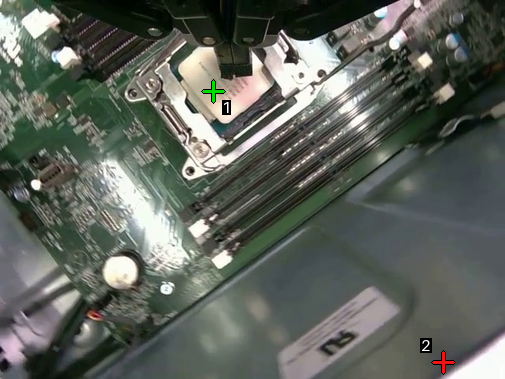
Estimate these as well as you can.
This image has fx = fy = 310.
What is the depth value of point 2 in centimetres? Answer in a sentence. It's about 4.9 cm away.
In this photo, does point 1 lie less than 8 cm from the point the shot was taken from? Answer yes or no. No.
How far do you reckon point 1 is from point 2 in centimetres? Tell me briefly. Straight line: 15.6 cm.
